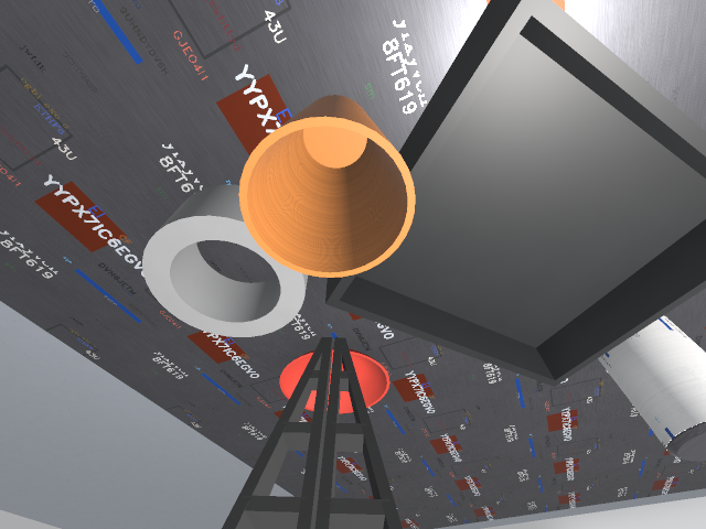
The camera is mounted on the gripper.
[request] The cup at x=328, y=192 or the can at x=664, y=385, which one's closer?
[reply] the cup
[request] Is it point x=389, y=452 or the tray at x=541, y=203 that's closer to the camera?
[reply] the tray at x=541, y=203
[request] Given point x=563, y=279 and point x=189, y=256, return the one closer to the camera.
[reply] point x=189, y=256
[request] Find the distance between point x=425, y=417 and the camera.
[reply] ~43.4 cm
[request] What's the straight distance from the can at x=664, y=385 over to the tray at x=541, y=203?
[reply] ~19.1 cm
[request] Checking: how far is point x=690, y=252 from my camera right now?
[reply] ~25.5 cm
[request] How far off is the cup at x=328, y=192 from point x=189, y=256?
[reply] ~13.0 cm
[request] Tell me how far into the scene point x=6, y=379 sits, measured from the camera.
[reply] ~179.1 cm
